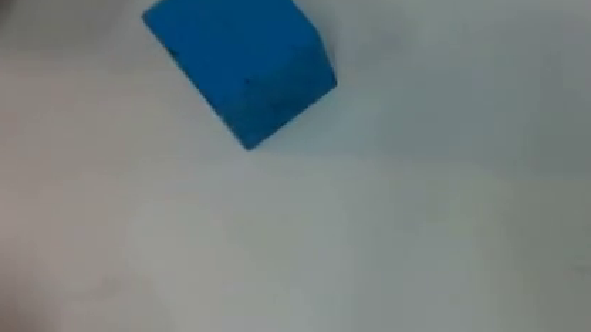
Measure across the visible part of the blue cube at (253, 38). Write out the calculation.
Real span ≈ 5.0 cm
Edge pixels: (195, 84), (296, 6)
Span in the image = √((296 - 195)² + (84 - 6)²) = 128 px
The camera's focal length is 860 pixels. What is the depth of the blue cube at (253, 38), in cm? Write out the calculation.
Distance = focal length × real span / span in the image = 860 × 5.0 / 128 = 33.6 cm
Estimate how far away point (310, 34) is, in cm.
33.6
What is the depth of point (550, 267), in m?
0.358
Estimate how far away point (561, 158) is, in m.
0.368
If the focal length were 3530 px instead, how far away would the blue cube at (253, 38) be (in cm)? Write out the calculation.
Distance = focal length × real span / span in the image = 3530 × 5.0 / 128 = 137.9 cm
